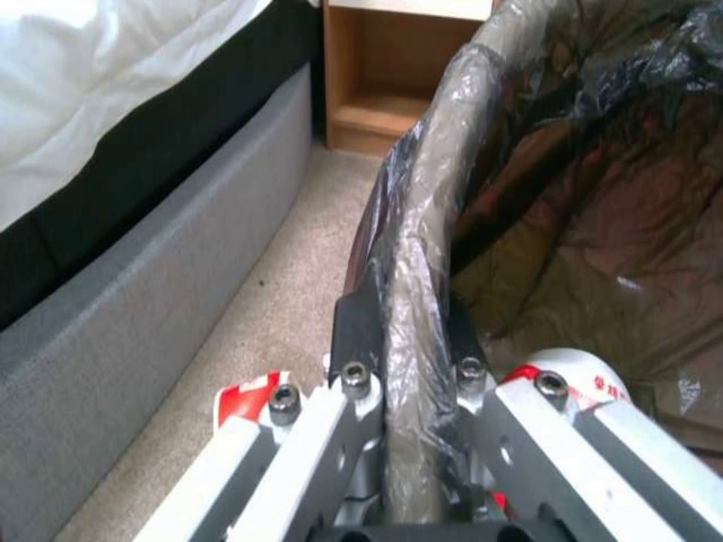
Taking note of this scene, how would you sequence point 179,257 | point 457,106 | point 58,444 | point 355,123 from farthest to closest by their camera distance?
point 355,123
point 179,257
point 58,444
point 457,106

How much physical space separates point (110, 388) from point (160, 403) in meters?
0.09

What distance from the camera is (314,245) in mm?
701

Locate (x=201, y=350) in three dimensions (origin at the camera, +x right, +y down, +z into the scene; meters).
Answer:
(-0.233, 0.084, 0.535)

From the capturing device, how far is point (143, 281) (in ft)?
1.32

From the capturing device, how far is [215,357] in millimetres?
528

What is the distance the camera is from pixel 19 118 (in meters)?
0.25

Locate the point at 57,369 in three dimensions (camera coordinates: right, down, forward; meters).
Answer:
(-0.275, 0.065, 0.329)

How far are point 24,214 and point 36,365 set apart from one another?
0.317 ft

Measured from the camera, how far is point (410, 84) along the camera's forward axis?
116.3cm

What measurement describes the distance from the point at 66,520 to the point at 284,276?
0.37 m

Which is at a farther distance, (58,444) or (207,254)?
(207,254)

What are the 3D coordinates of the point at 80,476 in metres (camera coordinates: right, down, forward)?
(-0.293, 0.159, 0.379)

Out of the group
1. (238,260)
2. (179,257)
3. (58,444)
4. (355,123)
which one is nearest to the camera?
(58,444)

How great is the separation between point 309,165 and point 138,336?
576mm

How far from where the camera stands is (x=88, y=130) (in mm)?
307

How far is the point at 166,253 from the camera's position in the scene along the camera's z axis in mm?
425

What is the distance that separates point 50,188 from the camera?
0.29 m

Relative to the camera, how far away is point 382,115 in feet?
3.33

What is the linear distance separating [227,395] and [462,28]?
98.6 cm

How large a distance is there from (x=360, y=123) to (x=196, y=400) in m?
0.67

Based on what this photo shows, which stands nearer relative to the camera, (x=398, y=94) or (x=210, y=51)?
(x=210, y=51)

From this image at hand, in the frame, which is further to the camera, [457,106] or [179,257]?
[179,257]
